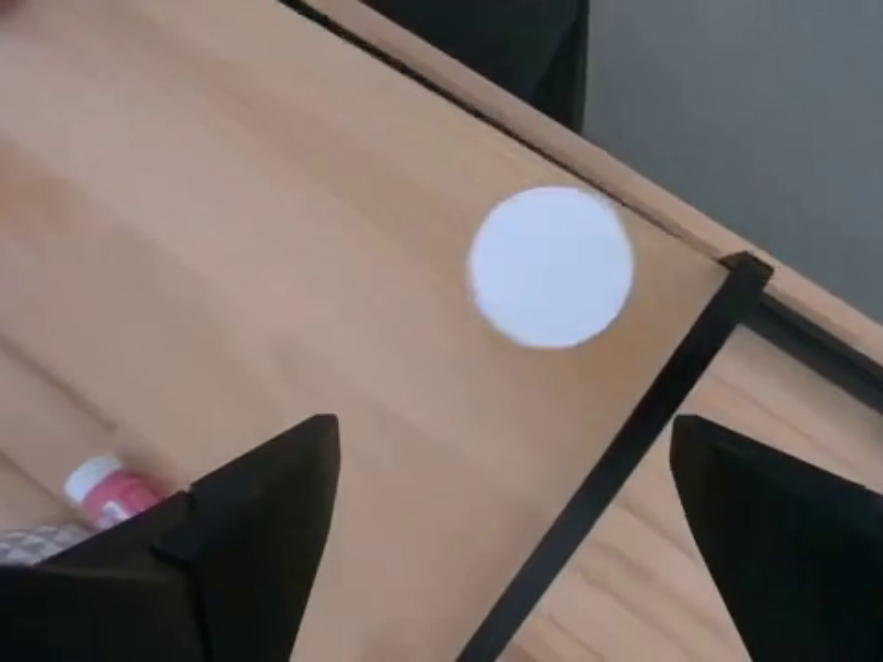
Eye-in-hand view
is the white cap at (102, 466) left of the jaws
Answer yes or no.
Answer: Yes.
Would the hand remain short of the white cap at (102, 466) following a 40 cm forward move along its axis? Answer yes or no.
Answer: No.
